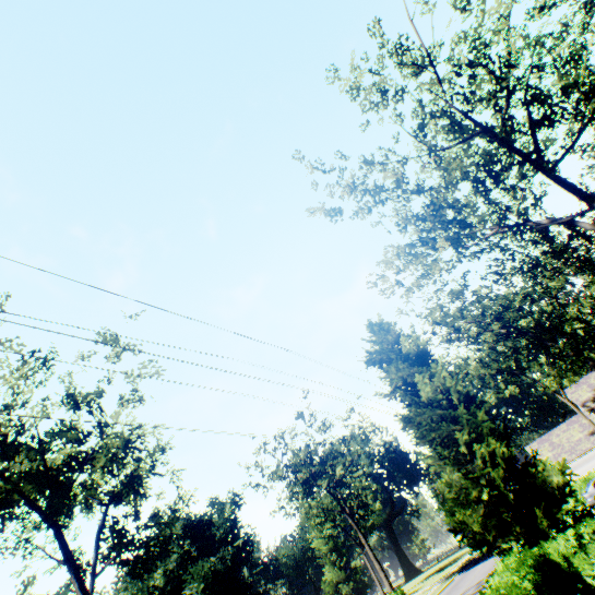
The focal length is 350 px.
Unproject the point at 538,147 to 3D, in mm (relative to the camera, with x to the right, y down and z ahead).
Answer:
(11836, -7346, 17302)

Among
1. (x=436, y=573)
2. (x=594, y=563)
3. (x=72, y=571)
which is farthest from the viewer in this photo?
(x=436, y=573)

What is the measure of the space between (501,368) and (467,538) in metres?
29.9

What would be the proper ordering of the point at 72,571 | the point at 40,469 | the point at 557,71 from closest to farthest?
the point at 557,71 → the point at 72,571 → the point at 40,469

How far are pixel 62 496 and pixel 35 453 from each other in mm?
3874

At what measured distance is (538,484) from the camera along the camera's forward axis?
17.5 m

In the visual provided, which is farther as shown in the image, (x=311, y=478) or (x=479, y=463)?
(x=311, y=478)

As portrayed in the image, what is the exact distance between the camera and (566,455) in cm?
5035

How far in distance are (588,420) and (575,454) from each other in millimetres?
16590

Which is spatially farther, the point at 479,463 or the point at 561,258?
the point at 561,258

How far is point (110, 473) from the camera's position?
75.6 feet

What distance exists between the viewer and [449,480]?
18763 millimetres

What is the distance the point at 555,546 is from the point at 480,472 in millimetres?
5983

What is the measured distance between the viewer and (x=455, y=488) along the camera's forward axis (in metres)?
18.3

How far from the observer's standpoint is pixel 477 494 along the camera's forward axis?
1856 centimetres

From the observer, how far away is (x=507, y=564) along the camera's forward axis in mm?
10937

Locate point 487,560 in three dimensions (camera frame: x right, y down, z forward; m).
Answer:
(20.14, 27.89, 37.80)

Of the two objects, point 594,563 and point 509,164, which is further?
point 509,164

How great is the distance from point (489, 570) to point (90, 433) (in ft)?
112

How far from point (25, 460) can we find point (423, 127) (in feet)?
80.7

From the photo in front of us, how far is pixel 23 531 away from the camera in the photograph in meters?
22.8

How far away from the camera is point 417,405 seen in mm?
21495

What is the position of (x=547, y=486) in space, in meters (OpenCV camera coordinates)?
(12.27, 9.27, 17.52)
